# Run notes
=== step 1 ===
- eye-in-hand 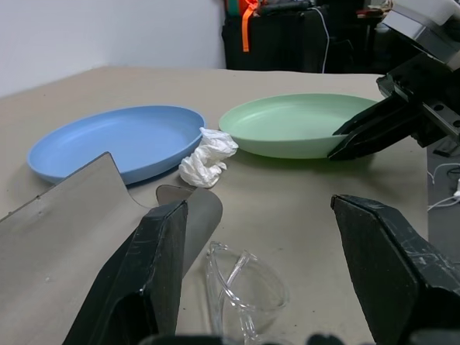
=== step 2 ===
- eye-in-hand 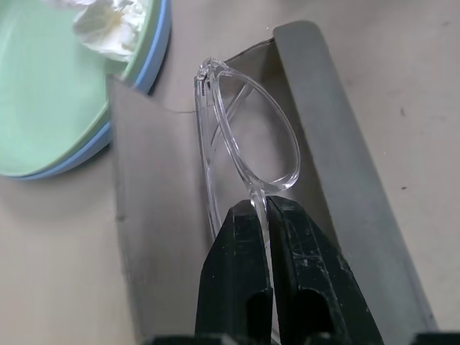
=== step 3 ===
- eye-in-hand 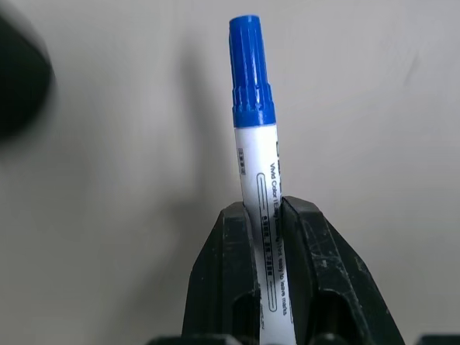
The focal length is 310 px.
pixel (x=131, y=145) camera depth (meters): 0.131
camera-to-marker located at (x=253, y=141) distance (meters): 0.091
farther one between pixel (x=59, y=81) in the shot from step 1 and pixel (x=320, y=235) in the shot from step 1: pixel (x=59, y=81) in the shot from step 1
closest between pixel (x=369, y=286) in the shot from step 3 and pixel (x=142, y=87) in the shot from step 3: pixel (x=369, y=286) in the shot from step 3
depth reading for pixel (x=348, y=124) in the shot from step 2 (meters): 0.105
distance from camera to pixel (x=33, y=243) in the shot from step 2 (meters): 0.195
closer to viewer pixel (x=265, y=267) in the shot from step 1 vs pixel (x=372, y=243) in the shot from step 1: pixel (x=372, y=243) in the shot from step 1
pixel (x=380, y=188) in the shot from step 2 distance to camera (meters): 0.097
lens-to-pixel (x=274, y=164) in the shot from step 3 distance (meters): 0.093
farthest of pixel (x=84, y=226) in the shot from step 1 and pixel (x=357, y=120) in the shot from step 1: pixel (x=357, y=120) in the shot from step 1
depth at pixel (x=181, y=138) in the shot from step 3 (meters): 0.132
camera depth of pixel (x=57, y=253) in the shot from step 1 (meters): 0.200
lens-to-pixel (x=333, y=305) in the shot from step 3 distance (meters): 0.061
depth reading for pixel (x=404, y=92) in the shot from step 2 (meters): 0.127
